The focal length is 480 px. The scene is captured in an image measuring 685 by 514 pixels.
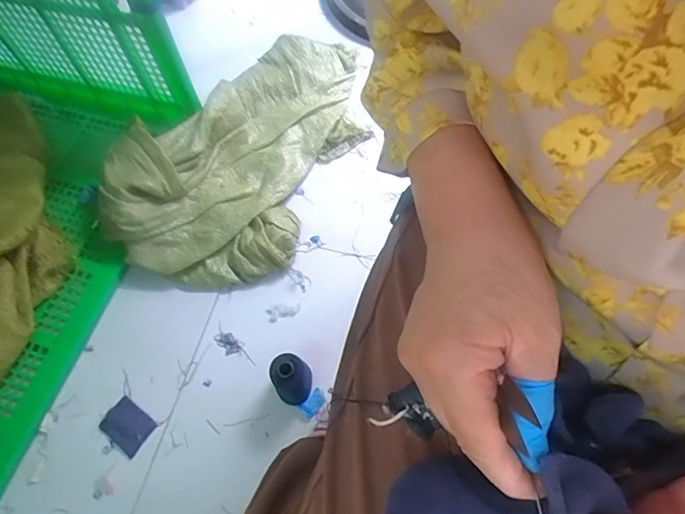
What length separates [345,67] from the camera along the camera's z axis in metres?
1.081

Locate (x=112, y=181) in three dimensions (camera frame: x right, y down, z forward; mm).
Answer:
(-409, -134, 855)

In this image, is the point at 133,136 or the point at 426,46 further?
the point at 133,136

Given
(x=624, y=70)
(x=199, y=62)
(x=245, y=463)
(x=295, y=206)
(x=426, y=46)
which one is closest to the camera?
(x=624, y=70)

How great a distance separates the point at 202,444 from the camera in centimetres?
75.7

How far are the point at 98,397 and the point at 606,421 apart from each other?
0.773m

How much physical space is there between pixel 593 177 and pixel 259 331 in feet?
2.327

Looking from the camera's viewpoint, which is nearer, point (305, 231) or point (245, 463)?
point (245, 463)

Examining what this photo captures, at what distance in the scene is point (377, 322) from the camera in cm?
34.2

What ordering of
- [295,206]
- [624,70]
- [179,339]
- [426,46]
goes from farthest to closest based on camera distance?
[295,206] > [179,339] > [426,46] > [624,70]

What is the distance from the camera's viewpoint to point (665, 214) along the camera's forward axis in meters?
0.172

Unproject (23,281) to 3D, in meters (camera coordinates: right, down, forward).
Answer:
(-0.541, 0.042, 0.814)

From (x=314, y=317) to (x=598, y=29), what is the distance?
71.0 centimetres

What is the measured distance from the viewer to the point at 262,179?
935 mm

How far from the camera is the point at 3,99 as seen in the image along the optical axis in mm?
1031

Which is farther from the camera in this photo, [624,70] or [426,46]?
[426,46]

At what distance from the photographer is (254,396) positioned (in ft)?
2.576

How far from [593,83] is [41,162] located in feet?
3.442

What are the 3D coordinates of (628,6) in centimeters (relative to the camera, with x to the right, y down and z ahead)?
(9.7, -8.5, 16.4)

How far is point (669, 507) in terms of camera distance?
0.752ft

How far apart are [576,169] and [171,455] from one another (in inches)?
29.55

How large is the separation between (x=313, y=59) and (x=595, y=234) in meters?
0.992

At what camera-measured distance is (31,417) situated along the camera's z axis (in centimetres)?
79.5
